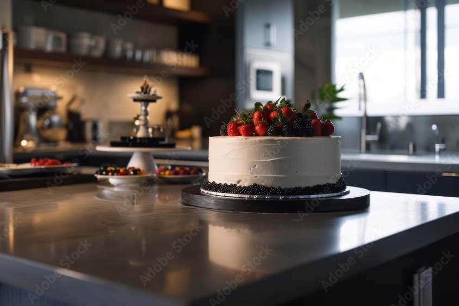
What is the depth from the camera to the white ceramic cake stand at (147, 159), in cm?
200.2
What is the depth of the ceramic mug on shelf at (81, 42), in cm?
411.7
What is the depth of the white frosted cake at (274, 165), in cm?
135.4
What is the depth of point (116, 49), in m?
4.348
